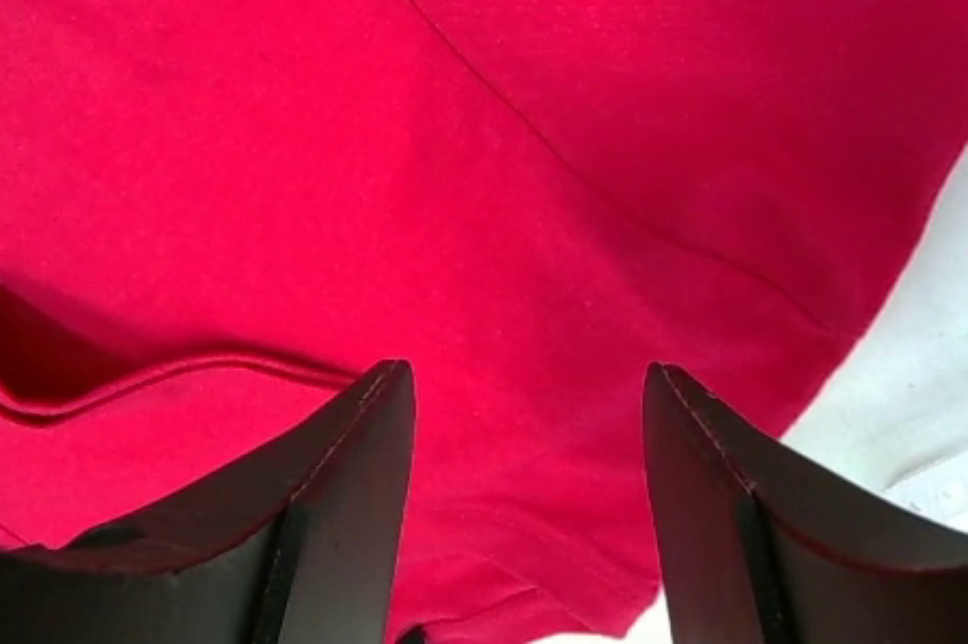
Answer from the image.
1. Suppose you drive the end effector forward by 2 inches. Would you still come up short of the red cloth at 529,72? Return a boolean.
True
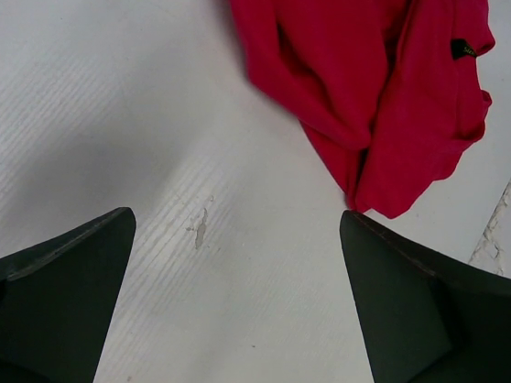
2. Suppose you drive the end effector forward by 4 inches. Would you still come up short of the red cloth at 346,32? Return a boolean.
True
